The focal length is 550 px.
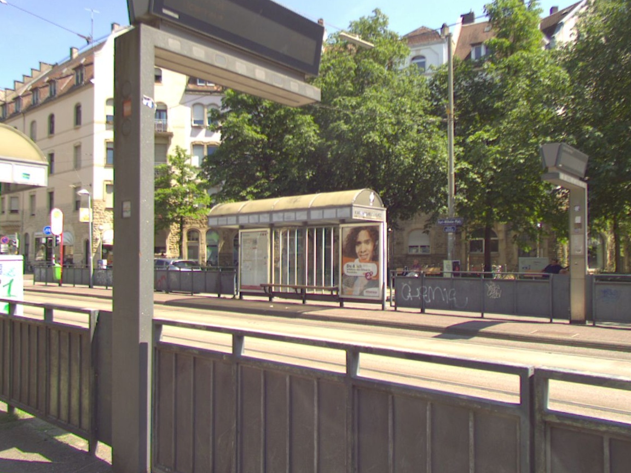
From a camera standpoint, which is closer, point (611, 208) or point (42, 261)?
point (611, 208)

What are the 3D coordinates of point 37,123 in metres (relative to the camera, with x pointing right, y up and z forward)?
(-26.10, 10.27, 50.06)

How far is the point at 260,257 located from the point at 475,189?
12.7 metres

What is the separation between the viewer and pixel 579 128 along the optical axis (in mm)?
21041

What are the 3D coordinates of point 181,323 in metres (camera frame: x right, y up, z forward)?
(-3.02, -1.90, 12.15)

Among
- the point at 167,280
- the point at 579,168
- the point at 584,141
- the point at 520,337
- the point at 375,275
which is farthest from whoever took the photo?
the point at 167,280

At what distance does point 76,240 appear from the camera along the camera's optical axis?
44.5 m

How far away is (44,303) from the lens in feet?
13.0

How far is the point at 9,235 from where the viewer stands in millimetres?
52844

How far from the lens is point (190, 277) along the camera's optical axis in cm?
1834

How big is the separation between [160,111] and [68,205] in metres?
46.9

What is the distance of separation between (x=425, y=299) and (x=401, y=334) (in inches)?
99.2

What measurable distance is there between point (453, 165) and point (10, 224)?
4607cm

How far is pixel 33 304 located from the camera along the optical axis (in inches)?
161

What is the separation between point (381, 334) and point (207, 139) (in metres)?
38.1

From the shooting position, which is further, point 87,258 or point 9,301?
point 87,258

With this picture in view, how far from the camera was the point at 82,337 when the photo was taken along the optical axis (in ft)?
32.1

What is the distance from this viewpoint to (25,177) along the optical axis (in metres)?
6.89

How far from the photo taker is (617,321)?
33.8ft

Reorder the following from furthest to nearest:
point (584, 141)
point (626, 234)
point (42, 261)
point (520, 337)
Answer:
point (42, 261) > point (626, 234) > point (584, 141) > point (520, 337)

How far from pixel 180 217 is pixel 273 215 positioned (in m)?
27.3

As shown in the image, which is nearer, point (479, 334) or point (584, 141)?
point (479, 334)

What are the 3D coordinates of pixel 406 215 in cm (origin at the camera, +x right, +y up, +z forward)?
(496, 114, 3042)
